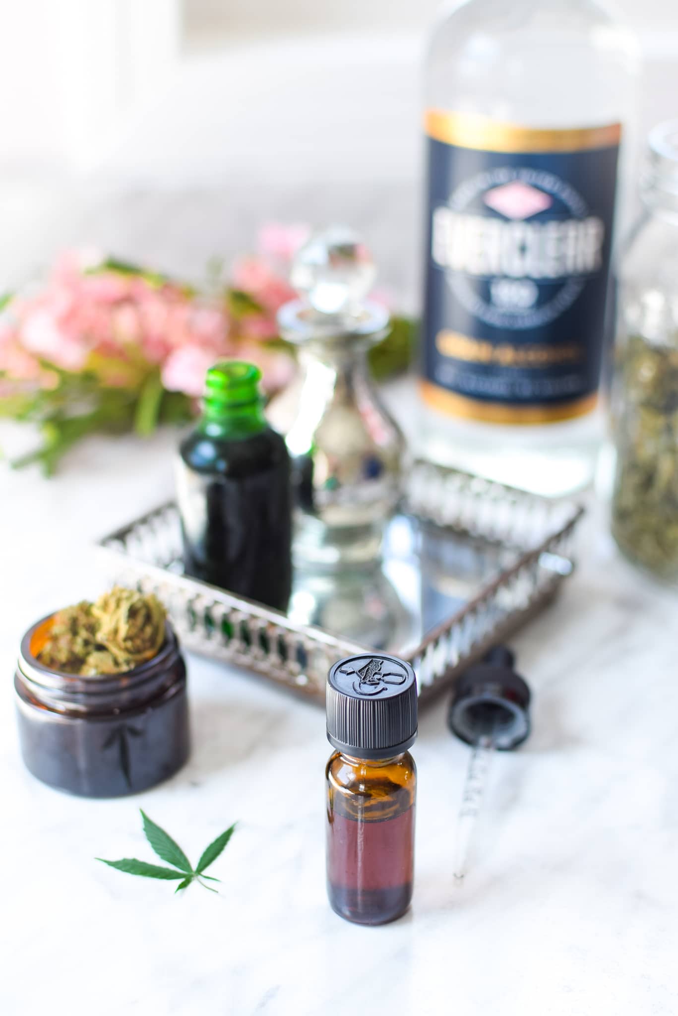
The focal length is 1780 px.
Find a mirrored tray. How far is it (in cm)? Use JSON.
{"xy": [392, 603], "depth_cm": 65.1}
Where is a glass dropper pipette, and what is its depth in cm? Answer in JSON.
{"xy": [486, 733], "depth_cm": 58.4}
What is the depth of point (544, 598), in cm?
64.8
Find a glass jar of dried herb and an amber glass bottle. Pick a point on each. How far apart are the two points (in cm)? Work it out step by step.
Glass jar of dried herb: at (101, 696), depth ≈ 53.5 cm
Amber glass bottle: at (371, 788), depth ≈ 49.9 cm
Difference across the image ≈ 8.3 cm
Depth difference = 53.5 - 49.9 = 3.6 cm
Total distance = sqrt(difference across the image^2 + depth difference^2) = sqrt(8.3^2 + 3.6^2) = 9.0 cm
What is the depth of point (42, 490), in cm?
75.1
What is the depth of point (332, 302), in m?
0.641
